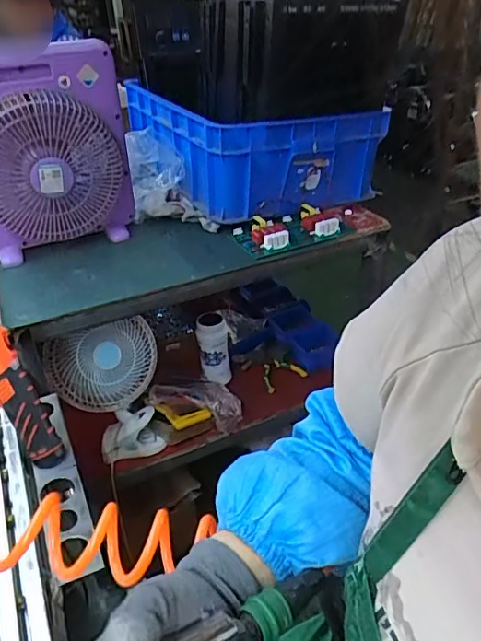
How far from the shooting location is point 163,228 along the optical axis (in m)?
1.066

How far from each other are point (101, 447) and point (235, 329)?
0.465 m

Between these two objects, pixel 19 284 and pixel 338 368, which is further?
pixel 19 284

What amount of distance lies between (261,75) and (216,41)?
223 mm

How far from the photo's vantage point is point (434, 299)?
269 mm

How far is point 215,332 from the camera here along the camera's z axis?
1.184 m

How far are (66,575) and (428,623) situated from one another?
261mm

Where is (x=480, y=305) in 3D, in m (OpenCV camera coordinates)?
(0.118, -0.007, 0.252)

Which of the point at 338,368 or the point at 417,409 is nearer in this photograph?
the point at 417,409

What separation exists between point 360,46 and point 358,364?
935 mm

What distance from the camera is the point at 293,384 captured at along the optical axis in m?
1.255

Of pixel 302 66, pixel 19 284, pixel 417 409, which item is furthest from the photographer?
pixel 302 66

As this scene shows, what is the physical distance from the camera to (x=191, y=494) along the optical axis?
1191 mm

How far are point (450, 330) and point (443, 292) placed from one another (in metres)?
0.021

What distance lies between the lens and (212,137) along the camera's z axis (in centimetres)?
95.9

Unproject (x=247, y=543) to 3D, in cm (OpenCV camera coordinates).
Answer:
(0.5, 15.3, 35.1)

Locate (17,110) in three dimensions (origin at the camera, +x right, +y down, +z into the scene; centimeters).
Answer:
(-36.0, -34.1, 83.1)

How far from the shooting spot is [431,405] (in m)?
0.261

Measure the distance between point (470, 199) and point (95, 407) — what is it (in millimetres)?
1303

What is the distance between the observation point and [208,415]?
110.6cm

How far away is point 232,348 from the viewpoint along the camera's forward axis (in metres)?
1.329

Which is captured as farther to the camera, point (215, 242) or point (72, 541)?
point (215, 242)

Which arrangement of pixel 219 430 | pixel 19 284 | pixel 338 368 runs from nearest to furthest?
pixel 338 368, pixel 19 284, pixel 219 430
